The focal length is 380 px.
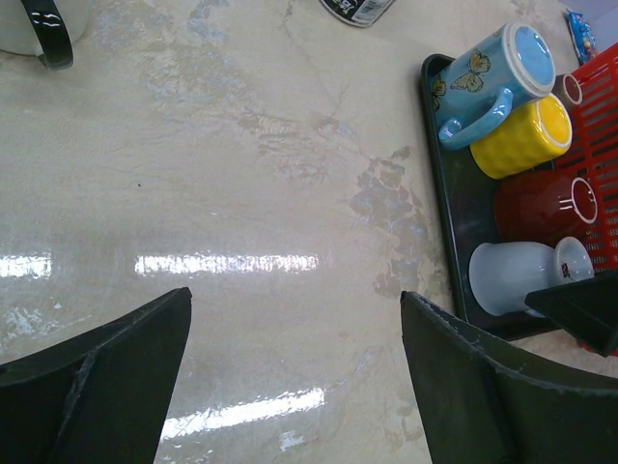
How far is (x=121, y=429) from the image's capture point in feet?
0.306

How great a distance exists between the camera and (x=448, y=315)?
11.3 centimetres

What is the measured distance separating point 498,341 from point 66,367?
0.322 feet

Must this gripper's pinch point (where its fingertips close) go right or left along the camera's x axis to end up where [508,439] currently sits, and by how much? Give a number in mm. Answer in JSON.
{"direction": "right", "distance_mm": 44}

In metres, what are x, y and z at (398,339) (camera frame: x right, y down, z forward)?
(0.081, 0.101, 0.364)

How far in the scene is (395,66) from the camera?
0.442 meters

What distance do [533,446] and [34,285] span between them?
27.3 cm

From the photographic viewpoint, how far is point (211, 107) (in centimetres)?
31.6

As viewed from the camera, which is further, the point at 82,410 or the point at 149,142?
the point at 149,142

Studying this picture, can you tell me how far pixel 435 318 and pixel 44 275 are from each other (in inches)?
9.55

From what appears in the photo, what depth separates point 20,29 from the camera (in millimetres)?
242

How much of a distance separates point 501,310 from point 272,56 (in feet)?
1.193

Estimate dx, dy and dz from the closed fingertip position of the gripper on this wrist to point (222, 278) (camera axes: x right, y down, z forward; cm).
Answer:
(-6.4, 1.0, 14.4)

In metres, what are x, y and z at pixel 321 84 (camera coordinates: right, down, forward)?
(0.006, -0.152, 0.381)

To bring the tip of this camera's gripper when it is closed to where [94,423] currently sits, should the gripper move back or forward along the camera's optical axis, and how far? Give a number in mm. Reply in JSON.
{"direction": "back", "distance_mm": 67}

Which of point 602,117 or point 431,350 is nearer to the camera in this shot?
point 431,350

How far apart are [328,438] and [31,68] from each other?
1.161 feet

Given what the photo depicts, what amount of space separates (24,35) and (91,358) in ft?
0.881

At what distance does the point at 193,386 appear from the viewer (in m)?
0.267

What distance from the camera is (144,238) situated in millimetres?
270

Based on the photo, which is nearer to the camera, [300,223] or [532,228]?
[300,223]

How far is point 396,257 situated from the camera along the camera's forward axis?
1.260 feet

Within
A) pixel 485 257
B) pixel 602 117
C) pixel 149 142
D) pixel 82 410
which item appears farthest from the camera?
pixel 602 117

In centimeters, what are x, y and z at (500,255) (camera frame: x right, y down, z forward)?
(20.5, 2.3, 41.5)

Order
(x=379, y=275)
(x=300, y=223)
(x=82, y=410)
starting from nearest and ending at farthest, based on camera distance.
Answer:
(x=82, y=410) → (x=300, y=223) → (x=379, y=275)

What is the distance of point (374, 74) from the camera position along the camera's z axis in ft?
1.385

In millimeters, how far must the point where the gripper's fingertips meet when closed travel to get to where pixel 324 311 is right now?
188
